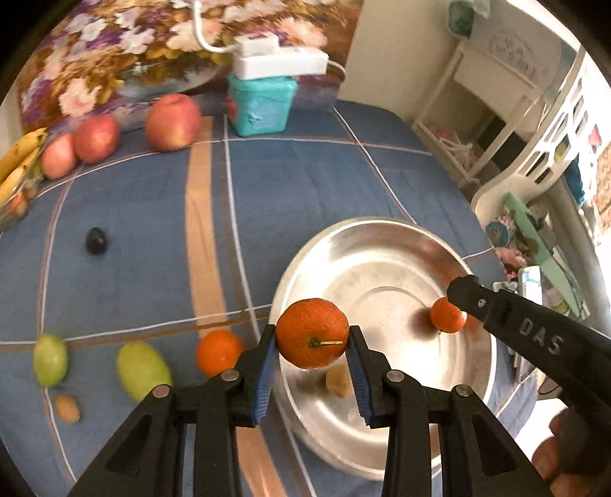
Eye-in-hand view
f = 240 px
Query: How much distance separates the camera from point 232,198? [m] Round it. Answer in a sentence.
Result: The z-distance from the camera to point 232,198 is 0.22 m.
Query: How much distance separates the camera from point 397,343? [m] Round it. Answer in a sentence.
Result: The z-distance from the camera to point 397,343 is 0.20 m.
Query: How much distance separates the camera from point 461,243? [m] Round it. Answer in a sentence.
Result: The z-distance from the camera to point 461,243 is 0.29 m.
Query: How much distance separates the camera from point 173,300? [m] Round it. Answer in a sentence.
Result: The z-distance from the camera to point 173,300 is 0.17 m.
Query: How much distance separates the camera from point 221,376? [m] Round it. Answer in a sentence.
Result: The z-distance from the camera to point 221,376 is 0.07 m.
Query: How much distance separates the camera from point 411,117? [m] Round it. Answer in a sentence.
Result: The z-distance from the camera to point 411,117 is 0.47 m.
